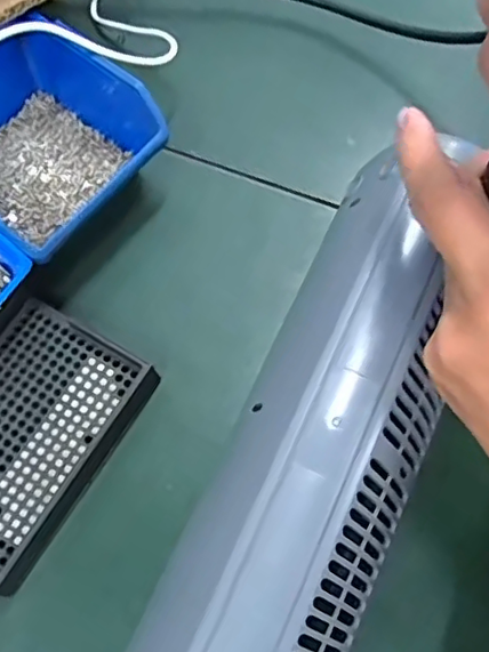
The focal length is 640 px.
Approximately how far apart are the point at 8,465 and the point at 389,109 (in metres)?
0.313

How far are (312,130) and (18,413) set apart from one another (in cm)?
24.9

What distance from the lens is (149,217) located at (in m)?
0.399

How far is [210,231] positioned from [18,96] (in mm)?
150

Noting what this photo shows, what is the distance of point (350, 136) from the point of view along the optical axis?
0.414 metres

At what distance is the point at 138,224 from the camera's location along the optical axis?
0.397 metres

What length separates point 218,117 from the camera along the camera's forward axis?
0.418 m

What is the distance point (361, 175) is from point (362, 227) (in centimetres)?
4.7

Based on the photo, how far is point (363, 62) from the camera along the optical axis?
1.434ft

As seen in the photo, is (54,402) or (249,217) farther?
(249,217)

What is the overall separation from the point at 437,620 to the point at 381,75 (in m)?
0.331

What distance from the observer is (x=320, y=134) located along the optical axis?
418mm

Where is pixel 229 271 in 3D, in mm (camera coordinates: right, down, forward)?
(-10, -32, 388)

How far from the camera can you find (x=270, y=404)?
0.921 ft

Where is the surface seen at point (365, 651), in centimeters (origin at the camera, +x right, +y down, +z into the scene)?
(5.7, 15.6, 29.7)

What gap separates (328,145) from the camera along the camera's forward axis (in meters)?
0.413

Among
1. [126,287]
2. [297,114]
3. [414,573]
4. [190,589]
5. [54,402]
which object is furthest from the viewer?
[297,114]

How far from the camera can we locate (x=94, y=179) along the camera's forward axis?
0.392 metres

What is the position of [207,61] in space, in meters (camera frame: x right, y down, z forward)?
(-0.025, -0.173, 0.438)

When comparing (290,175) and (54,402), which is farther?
(290,175)

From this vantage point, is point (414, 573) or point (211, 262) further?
point (211, 262)

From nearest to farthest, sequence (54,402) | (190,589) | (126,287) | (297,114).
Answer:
1. (190,589)
2. (54,402)
3. (126,287)
4. (297,114)

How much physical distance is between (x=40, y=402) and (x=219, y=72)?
0.244m
